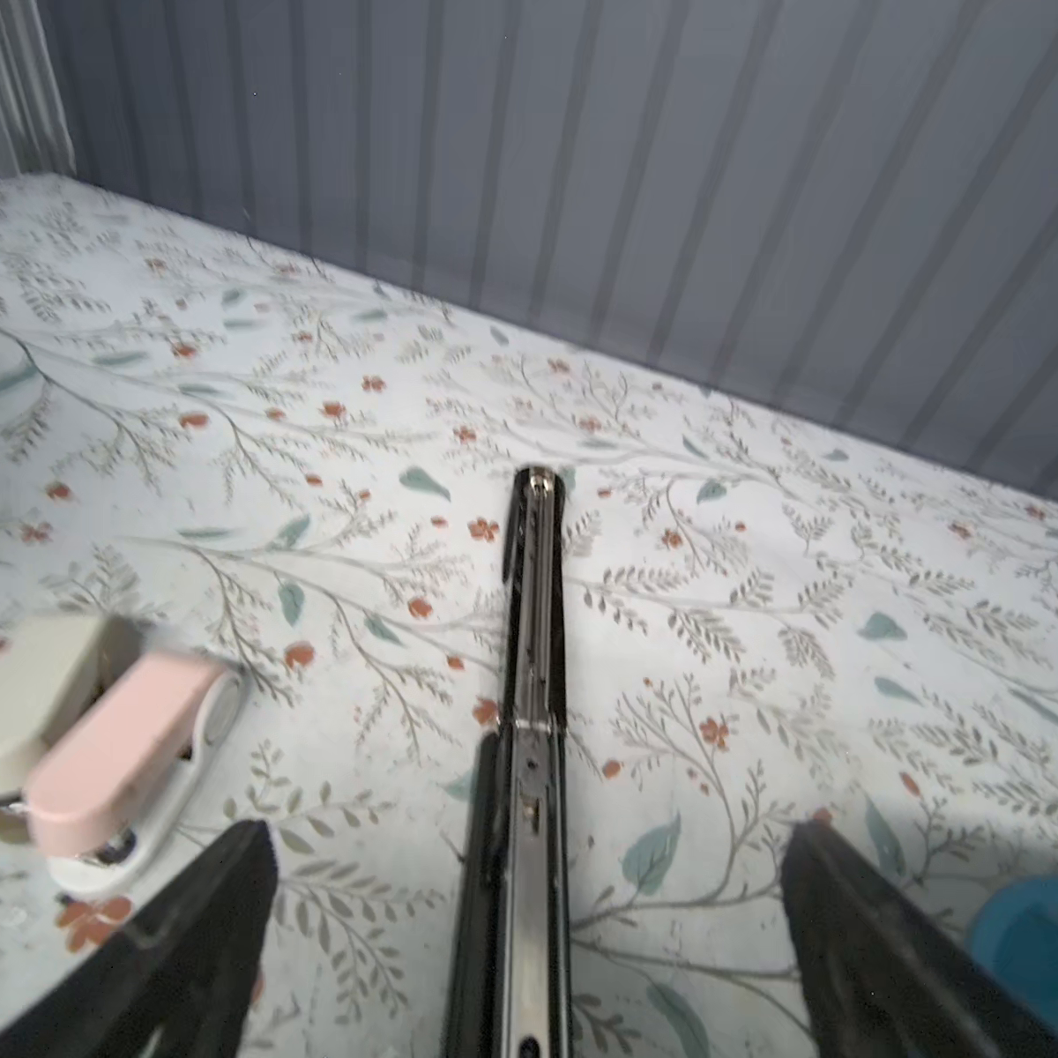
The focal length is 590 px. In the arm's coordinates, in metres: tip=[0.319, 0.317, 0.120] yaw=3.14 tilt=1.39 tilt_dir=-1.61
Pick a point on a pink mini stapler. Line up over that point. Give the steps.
Pink mini stapler: at (106, 791)
Going straight down, the gripper lands at: (462, 1030)
Offset right in the image ≈ -0.098 m
Offset up in the image ≈ 0.039 m
Image right, in the arm's axes = (cos(yaw), sin(yaw)) = (cos(3.14), sin(3.14)) = (-1.000, 0.002)
Image up, in the arm's axes = (-sin(yaw), cos(yaw)) = (-0.002, -1.000)
Move = offset right × image right + offset up × image up = -0.098 × (-1.000, 0.002) + 0.039 × (-0.002, -1.000) = (0.098, -0.039) m
Goal = tip + move = (0.319, 0.317) + (0.098, -0.039) = (0.417, 0.278) m
Distance to move = √(0.098² + (-0.039)²) = 0.105 m
Already lined up (within 0.02 m)? 0.105 ≥ 0.02, so no
